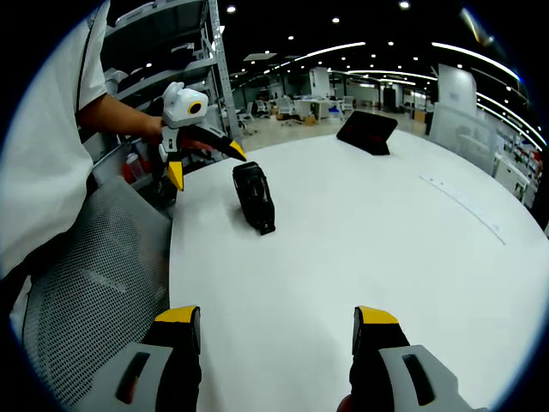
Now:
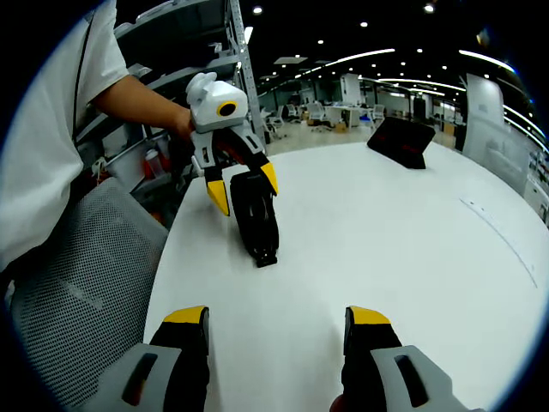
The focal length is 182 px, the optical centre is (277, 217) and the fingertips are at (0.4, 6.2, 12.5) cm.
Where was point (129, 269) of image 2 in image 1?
[145, 257]
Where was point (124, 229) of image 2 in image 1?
[135, 222]
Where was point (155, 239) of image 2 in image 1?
[162, 229]
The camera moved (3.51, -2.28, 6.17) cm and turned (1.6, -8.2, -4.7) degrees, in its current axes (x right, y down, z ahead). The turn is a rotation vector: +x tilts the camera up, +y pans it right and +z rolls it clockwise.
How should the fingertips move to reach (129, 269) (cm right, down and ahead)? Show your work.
Same point in image 1: (145, 257)
Lens distortion: too large to triangulate
Depth by eye ≈ 19.2 cm
Right of the camera ≈ -21.4 cm
Down from the camera ≈ 7.7 cm
Offset = (right, down, depth) - fingertips = (-21.4, 7.7, 19.2) - (0.4, 6.2, 12.5) = (-21.8, 1.5, 6.7) cm
Between the fingers? no
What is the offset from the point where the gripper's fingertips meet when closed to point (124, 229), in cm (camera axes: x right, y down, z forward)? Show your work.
Same point in image 1: (135, 222)
Lens distortion: too large to triangulate
Depth by eye ≈ 21.4 cm
Right of the camera ≈ -24.2 cm
Down from the camera ≈ 2.0 cm
Offset = (right, down, depth) - fingertips = (-24.2, 2.0, 21.4) - (0.4, 6.2, 12.5) = (-24.6, -4.2, 8.9) cm
Between the fingers? no
